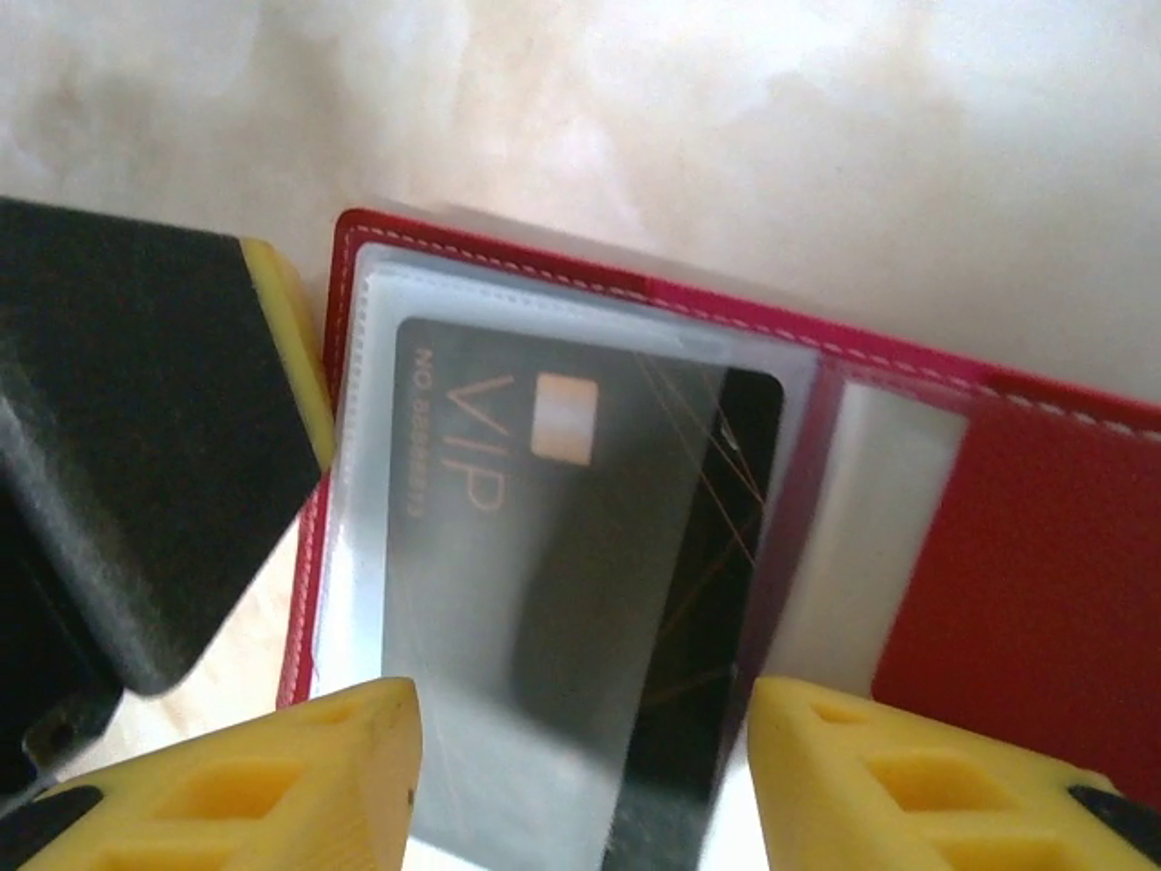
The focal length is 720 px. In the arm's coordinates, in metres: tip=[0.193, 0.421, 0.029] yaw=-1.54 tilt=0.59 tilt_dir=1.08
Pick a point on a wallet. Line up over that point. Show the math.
Wallet: at (1034, 581)
Spot straight below the gripper: (628, 672)
Error right in the picture ≈ 0.049 m
Error up in the picture ≈ 0.022 m
Picture right, in the arm's axes = (cos(yaw), sin(yaw)) = (cos(-1.54), sin(-1.54)) = (0.031, -1.000)
Picture up, in the arm's axes = (-sin(yaw), cos(yaw)) = (1.000, 0.031)
Move = error right * picture right + error up * picture up = 0.049 * (0.031, -1.000) + 0.022 * (1.000, 0.031) = (0.024, -0.048) m
New position = tip + move = (0.193, 0.421) + (0.024, -0.048) = (0.217, 0.373) m
Length of the move = sqrt(0.024^2 + (-0.048)^2) = 0.054 m
Lined up to begin with (within 0.02 m)? 0.054 >= 0.02, so no
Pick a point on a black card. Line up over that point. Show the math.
Black card: at (581, 527)
Spot straight below the gripper: (628, 672)
Error right in the picture ≈ -0.008 m
Error up in the picture ≈ 0.021 m
Picture right, in the arm's axes = (cos(yaw), sin(yaw)) = (cos(-1.54), sin(-1.54)) = (0.031, -1.000)
Picture up, in the arm's axes = (-sin(yaw), cos(yaw)) = (1.000, 0.031)
Move = error right * picture right + error up * picture up = -0.008 * (0.031, -1.000) + 0.021 * (1.000, 0.031) = (0.021, 0.009) m
New position = tip + move = (0.193, 0.421) + (0.021, 0.009) = (0.214, 0.430) m
Length of the move = sqrt(0.021^2 + 0.009^2) = 0.023 m
Lined up to begin with (within 0.02 m)? 0.023 >= 0.02, so no
